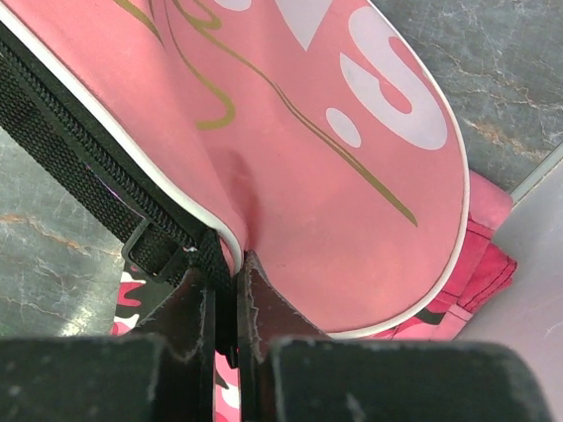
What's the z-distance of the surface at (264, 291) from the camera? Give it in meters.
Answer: 0.102m
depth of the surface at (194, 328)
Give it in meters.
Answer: 0.079m
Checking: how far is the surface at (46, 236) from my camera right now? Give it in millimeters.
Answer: 327mm
